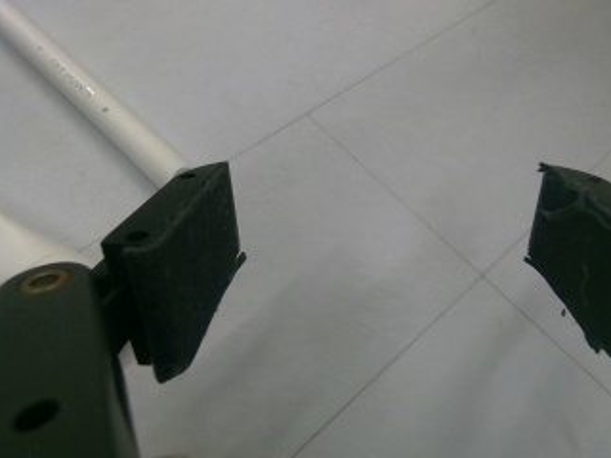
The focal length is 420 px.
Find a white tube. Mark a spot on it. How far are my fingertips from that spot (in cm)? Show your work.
Where the fingertips would meet: at (375, 211), depth ≈ 10.8 cm
White tube: at (136, 140), depth ≈ 14.4 cm
Ahead = object depth - fingertip depth = 14.4 - 10.8 = 3.6 cm
Right of the fingertips ≈ -8.2 cm
Down from the fingertips ≈ -2.6 cm
Distance = sqrt(ahead^2 + right^2 + down^2) = sqrt(3.6^2 + (-8.2)^2 + (-2.6)^2) = 9.3 cm
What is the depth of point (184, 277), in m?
0.078
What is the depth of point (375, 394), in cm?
11.7
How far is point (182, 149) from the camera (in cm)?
15.6
